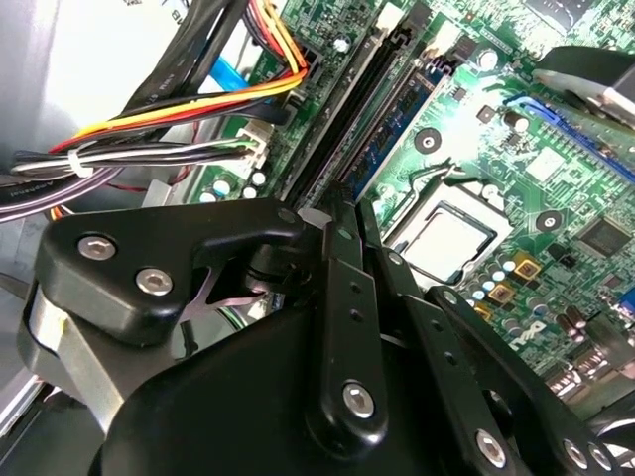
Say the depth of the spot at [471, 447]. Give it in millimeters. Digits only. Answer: 64
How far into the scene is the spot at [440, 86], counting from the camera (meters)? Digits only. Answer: 0.160
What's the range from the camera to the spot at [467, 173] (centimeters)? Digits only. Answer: 18.0
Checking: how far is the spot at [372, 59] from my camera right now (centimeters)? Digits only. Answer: 15.1
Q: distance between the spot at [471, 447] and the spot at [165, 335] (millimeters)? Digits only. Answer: 57
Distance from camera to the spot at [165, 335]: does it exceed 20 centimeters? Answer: No.
